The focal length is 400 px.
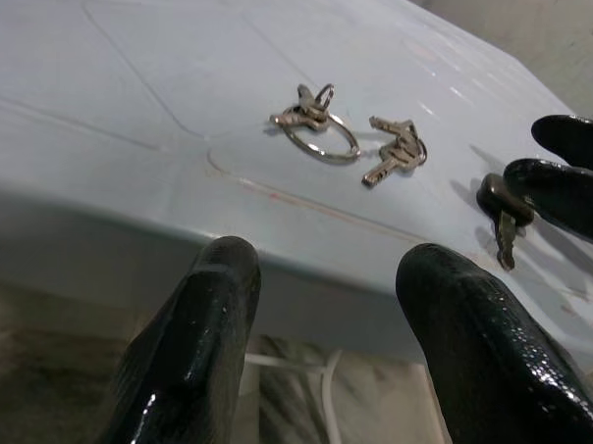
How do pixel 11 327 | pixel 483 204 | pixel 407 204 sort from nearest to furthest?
1. pixel 407 204
2. pixel 483 204
3. pixel 11 327

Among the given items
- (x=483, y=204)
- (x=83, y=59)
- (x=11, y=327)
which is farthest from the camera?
(x=11, y=327)

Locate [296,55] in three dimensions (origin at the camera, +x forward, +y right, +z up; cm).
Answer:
(26.8, 0.1, 11.2)

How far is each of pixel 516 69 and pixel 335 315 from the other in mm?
787

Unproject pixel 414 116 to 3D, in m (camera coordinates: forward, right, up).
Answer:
(0.282, 0.084, 0.075)

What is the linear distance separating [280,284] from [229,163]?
0.051 m

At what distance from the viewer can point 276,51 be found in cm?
25.8

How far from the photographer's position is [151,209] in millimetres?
120

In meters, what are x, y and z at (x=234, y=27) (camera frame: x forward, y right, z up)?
(0.255, -0.039, 0.124)

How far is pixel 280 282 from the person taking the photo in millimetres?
134

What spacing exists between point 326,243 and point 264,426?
0.803 metres

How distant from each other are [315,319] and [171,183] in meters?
0.070

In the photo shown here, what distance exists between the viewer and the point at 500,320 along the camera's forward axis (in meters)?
0.065

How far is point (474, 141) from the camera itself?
302 mm

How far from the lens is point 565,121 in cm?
24.2

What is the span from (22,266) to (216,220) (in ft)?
0.190

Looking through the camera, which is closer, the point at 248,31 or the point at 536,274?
the point at 536,274

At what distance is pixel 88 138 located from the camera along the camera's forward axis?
0.129 meters

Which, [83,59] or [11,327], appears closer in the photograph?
[83,59]

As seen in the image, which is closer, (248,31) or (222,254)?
(222,254)

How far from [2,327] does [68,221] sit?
0.908 meters

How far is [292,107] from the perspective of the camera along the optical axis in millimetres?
204

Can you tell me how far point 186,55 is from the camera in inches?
7.76
